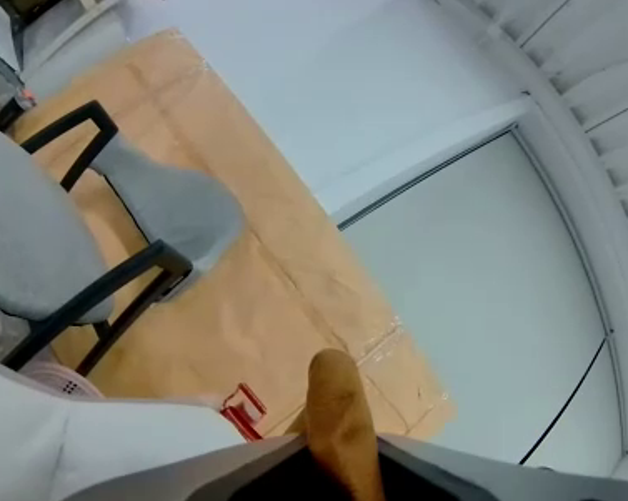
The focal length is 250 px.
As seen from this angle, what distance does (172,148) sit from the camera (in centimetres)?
78.3

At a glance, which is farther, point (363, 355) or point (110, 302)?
point (363, 355)

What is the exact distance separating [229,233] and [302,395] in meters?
0.50

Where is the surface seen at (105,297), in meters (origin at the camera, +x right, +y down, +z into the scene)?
(-0.307, 0.052, 0.314)

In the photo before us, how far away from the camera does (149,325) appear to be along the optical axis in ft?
2.12

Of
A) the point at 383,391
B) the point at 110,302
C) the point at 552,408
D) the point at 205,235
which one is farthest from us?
the point at 552,408

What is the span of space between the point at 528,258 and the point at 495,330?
1.645ft

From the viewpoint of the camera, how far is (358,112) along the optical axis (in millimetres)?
993

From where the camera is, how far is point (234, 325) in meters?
0.69

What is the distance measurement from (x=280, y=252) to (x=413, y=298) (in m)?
0.63

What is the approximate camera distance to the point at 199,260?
1.665 feet

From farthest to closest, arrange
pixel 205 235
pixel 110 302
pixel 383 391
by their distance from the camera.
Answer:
1. pixel 383 391
2. pixel 205 235
3. pixel 110 302

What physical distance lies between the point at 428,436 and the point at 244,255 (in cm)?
87.2

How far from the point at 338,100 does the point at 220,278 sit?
832mm

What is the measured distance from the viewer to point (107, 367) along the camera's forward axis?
57.9 cm

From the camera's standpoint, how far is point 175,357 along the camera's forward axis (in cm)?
63.6

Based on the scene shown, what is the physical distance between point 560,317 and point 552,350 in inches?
8.82

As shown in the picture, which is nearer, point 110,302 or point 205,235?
point 110,302

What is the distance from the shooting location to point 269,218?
772mm

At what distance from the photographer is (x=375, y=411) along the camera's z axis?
2.185 feet

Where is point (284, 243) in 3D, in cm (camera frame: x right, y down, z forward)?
(-8.9, -2.1, 76.1)

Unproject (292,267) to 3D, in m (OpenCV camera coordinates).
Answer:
(-0.064, 0.048, 0.747)

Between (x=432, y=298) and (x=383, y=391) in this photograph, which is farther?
(x=432, y=298)
